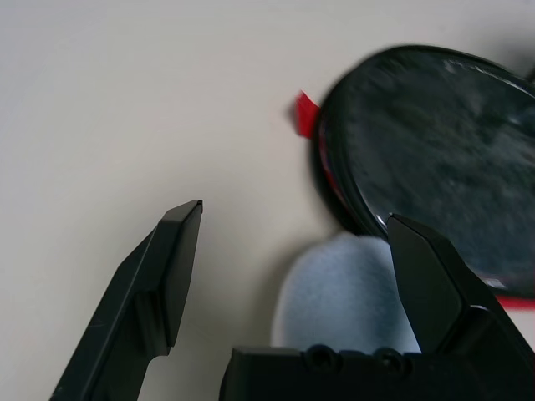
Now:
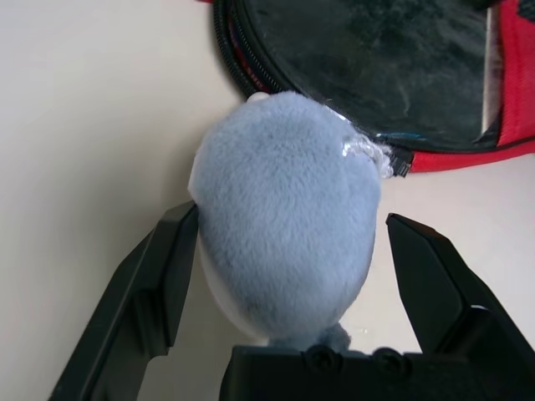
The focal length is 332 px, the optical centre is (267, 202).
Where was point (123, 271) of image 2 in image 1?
on the gripper
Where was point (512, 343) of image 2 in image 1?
on the gripper
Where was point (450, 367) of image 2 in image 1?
on the gripper
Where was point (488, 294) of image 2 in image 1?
on the gripper
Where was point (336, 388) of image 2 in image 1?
on the gripper
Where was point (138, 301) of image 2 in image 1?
on the gripper
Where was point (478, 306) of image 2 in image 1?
on the gripper
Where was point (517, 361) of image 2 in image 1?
on the gripper
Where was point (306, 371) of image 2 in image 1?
on the gripper
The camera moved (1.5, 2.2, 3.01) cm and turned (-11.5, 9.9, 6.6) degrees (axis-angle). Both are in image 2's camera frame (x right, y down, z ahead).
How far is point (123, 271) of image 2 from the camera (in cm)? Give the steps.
In image 1: it moves with the camera, so can't triangulate
Depth ≈ 8.2 cm
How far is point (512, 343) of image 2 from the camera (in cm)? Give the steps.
In image 1: it moves with the camera, so can't triangulate
Depth ≈ 6.9 cm
